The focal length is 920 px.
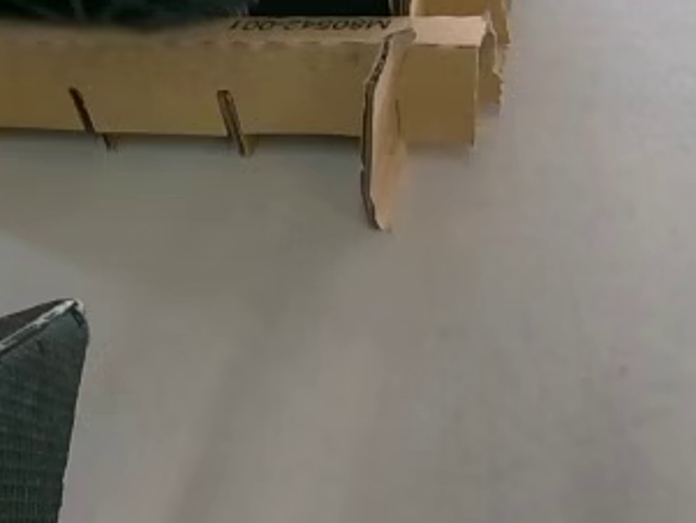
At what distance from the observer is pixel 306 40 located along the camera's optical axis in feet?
0.779

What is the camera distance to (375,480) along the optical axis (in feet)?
0.628

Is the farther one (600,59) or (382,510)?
(600,59)

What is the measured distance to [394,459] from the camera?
0.637ft

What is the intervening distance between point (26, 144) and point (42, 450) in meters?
0.217

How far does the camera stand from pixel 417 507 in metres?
0.186

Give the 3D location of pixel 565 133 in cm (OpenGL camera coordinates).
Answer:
(5.9, 3.5, -25.0)

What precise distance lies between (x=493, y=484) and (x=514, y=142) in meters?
0.102

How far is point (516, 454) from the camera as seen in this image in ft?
0.624

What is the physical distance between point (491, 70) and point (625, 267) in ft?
0.228

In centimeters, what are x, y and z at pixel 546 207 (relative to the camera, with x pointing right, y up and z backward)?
(5.0, 1.4, -23.3)

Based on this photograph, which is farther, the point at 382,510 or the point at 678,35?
the point at 678,35

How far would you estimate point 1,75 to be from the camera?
0.868ft

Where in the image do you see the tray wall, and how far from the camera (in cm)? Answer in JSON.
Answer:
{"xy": [160, 82], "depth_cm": 25.5}

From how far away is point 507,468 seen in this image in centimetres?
18.9

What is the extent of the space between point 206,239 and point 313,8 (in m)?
0.070

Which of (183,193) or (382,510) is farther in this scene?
(183,193)

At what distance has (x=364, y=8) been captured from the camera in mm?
250
